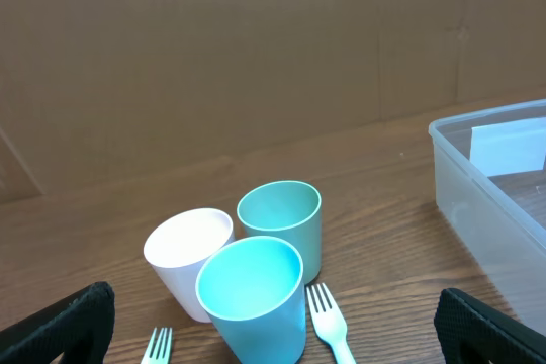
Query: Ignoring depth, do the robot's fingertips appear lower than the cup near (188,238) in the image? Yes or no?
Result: Yes
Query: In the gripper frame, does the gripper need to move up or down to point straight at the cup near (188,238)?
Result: down
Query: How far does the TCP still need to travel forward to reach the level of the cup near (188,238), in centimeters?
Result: 18.0
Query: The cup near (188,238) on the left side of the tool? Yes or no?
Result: Yes
